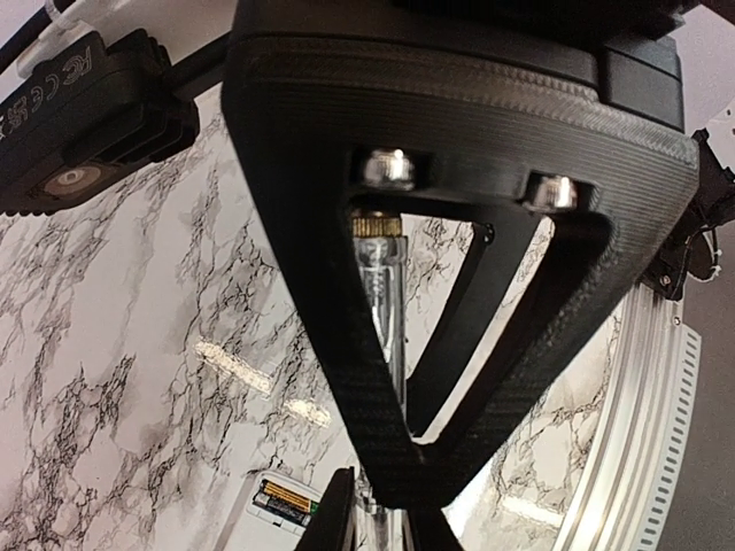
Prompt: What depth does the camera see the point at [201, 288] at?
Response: 30.3 cm, roughly.

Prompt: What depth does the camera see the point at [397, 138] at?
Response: 3.7 cm, roughly.

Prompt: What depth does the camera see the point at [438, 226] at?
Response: 34.7 cm, roughly.

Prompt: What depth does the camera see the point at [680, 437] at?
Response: 28.8 cm, roughly.

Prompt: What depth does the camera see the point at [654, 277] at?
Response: 34.6 cm, roughly.

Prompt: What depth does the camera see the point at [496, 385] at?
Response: 5.7 cm, roughly.

